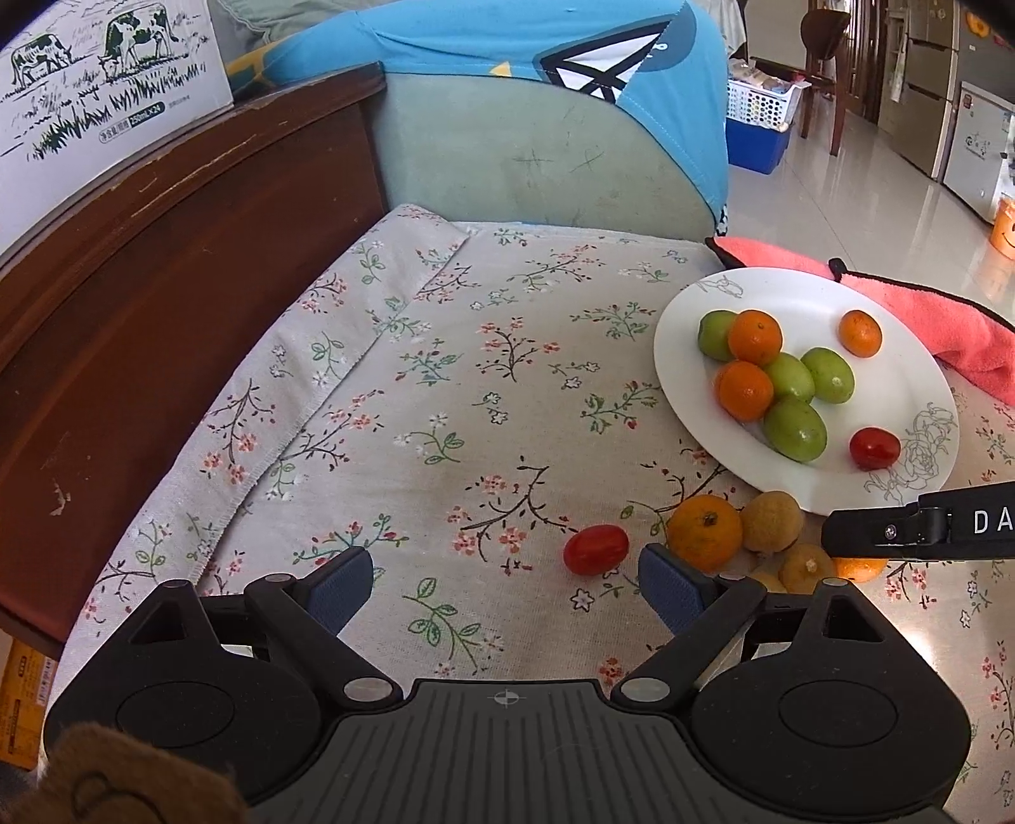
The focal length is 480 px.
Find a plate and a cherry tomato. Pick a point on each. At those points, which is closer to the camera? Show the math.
Plate: at (793, 298), depth ≈ 28.1 cm
Cherry tomato: at (597, 550), depth ≈ 18.2 cm
Compare the depths: 18.2 < 28.1
Answer: cherry tomato
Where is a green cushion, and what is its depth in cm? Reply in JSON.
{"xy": [540, 159], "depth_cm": 36.0}
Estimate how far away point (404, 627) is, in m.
0.18
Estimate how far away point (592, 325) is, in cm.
30.0
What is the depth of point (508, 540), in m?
0.20
